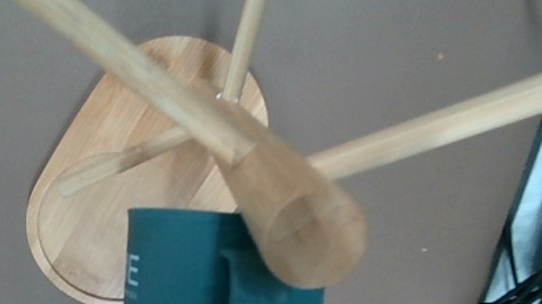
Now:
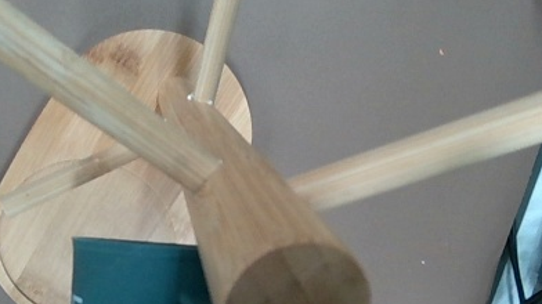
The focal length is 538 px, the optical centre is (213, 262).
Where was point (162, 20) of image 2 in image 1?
[188, 27]
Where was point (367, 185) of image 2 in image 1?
[367, 161]
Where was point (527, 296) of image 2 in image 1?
[520, 281]
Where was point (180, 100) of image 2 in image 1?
[210, 98]
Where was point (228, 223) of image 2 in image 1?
[266, 184]
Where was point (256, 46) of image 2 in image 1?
[272, 51]
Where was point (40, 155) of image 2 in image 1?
[78, 148]
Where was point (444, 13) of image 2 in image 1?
[443, 21]
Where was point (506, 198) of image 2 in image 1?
[501, 190]
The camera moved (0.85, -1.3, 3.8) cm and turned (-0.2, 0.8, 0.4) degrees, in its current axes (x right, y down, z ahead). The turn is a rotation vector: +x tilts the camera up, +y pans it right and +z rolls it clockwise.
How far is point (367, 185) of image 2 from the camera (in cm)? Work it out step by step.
Match in image 1: (367, 161)
Lens distortion: small
With the camera's turn undone = (367, 161) rotated by (0.2, -0.8, -0.4) degrees = (358, 158)
Parallax in y = 158 - 185 = -27 px
Pixels from centre = 158 - 262 = -104 px
Depth = (focal length * move down - pixels from centre * move ahead) / parallax = (538 * (-1.3) - (-104) * 3.8) / (-27) = (-699.4 - (-395.2)) / (-27) = -304.2 / (-27) = 11.3 cm
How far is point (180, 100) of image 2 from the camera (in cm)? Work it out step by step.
Match in image 1: (210, 98)
Lens distortion: small
With the camera's turn undone = (210, 98) rotated by (0.2, -0.8, -0.4) degrees = (201, 96)
Parallax in x = 201 - 180 = 21 px
Pixels from centre = 201 - 213 = -12 px
Depth = (focal length * move right - pixels from centre * move ahead) / parallax = (538 * 0.85 - (-12) * 3.8) / 21 = (457.3 - (-45.6)) / 21 = 502.9 / 21 = 23.9 cm
